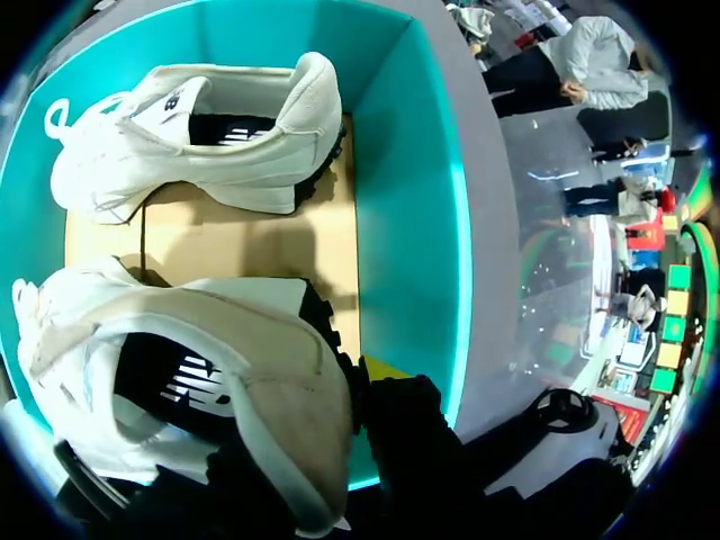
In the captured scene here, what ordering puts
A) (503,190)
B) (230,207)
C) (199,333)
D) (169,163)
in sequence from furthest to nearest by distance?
(503,190) → (230,207) → (169,163) → (199,333)

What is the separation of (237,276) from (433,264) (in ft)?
0.520

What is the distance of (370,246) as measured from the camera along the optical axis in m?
0.196

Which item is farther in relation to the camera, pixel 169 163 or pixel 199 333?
pixel 169 163

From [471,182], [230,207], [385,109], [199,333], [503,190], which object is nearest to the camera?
[199,333]

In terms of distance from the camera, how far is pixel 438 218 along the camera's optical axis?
113 millimetres

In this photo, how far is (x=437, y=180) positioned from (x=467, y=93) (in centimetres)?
33.9

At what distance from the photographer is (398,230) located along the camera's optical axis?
15.3 centimetres

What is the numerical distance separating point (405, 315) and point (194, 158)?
157mm

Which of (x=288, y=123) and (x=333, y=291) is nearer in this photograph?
(x=288, y=123)

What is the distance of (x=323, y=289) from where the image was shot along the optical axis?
0.707ft

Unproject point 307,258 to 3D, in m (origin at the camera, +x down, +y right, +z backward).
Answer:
(-0.010, -0.040, -0.210)

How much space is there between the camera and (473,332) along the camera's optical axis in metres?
0.288

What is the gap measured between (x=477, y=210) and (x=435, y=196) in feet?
0.715

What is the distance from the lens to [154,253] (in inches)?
6.42

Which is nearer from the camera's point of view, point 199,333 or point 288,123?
point 199,333

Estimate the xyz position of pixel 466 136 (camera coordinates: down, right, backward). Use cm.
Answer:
(-19.3, 16.6, -27.8)

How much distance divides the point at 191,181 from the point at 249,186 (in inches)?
1.69

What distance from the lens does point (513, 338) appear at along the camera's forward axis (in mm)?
327

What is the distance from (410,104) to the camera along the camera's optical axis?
4.80 inches

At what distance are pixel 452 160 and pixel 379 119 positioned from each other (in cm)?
9.5

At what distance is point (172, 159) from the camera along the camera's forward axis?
0.092m

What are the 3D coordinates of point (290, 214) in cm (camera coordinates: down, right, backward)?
(-4.9, -5.5, -20.3)
